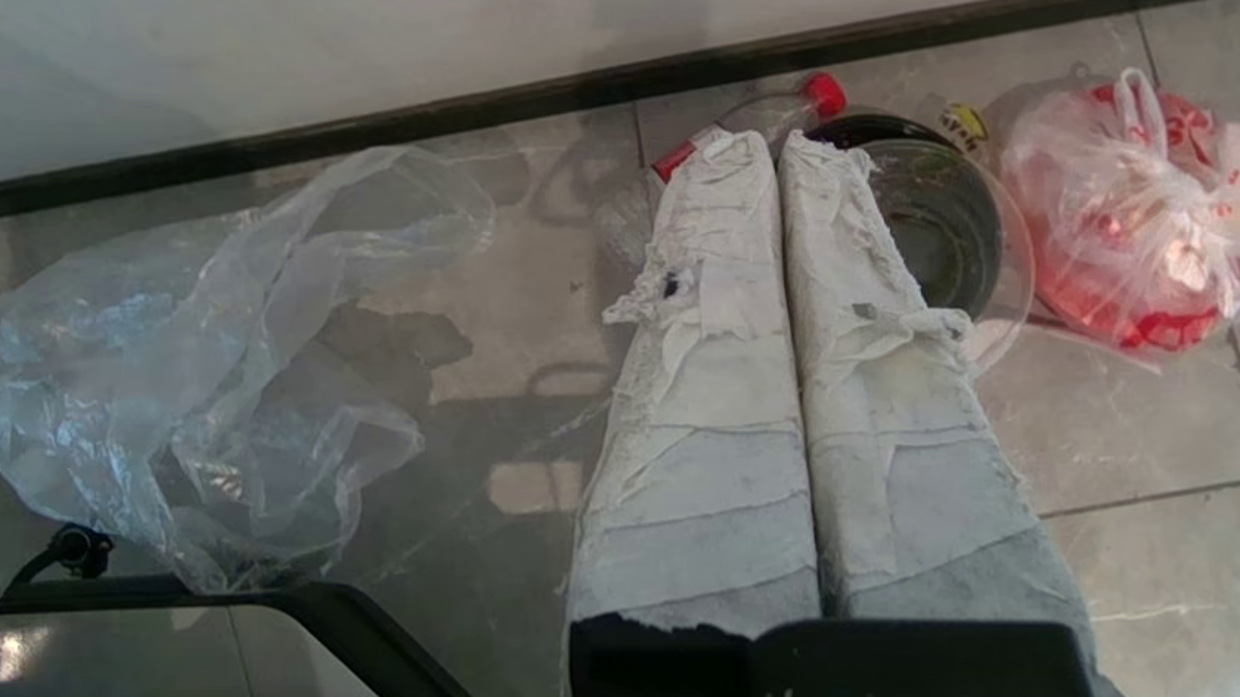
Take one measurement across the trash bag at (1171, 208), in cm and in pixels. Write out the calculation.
Physical span: about 18.5 cm
Edge pixels: (1128, 69), (1211, 333)
Span in the image = sqrt((1211 - 1128)^2 + (333 - 69)^2) = 277 px
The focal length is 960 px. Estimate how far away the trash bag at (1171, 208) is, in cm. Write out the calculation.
Distance = focal length * physical span / span in the image = 960 * 18.5 / 277 = 64.1 cm
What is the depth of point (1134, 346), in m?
0.65
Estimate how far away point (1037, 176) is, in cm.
64.7
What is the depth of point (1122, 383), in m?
0.68
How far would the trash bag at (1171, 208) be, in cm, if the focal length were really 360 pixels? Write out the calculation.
Distance = focal length * physical span / span in the image = 360 * 18.5 / 277 = 24.0 cm
